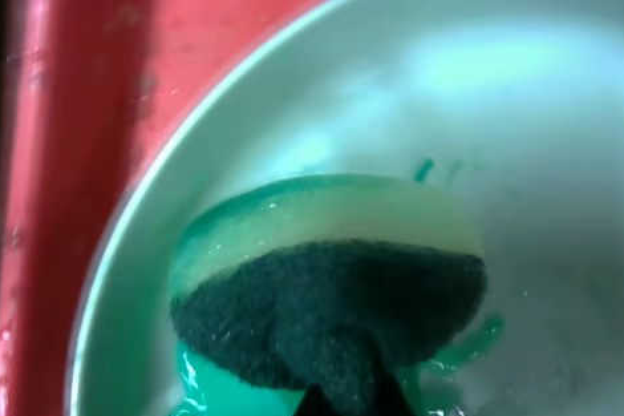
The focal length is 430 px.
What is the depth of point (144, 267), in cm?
9.1
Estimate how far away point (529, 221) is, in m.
0.099
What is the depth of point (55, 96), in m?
0.084
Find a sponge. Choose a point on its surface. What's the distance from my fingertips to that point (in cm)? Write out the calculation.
Where the fingertips would meet: at (354, 393), depth ≈ 9.5 cm
Sponge: at (328, 277), depth ≈ 9.1 cm
Ahead = object depth - fingertip depth = 9.1 - 9.5 = -0.4 cm
Right of the fingertips ≈ -0.5 cm
Down from the fingertips ≈ -2.6 cm
Total distance = √(ahead² + right² + down²) = √((-0.4)² + (-0.5)² + (-2.6)²) = 2.7 cm
